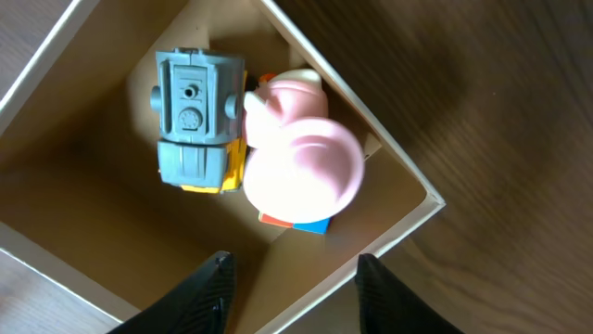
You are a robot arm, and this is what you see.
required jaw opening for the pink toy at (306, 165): 6.5 centimetres
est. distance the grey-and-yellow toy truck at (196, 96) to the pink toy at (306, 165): 6.9 centimetres
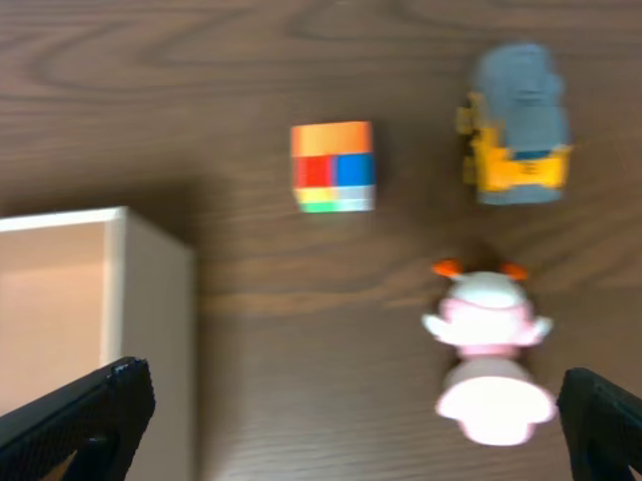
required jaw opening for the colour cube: 5.4 centimetres
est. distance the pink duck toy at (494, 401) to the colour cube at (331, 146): 19.2 centimetres
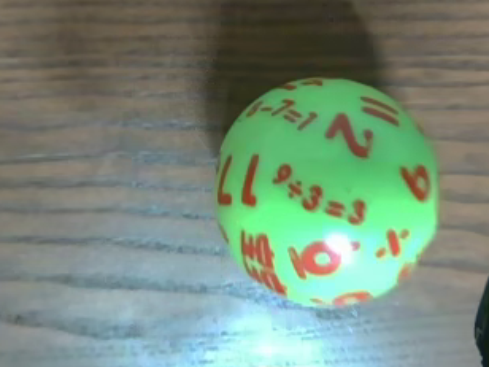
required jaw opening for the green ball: 5.9 centimetres
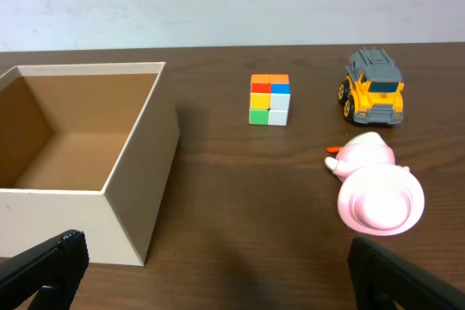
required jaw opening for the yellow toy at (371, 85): 7.9 centimetres
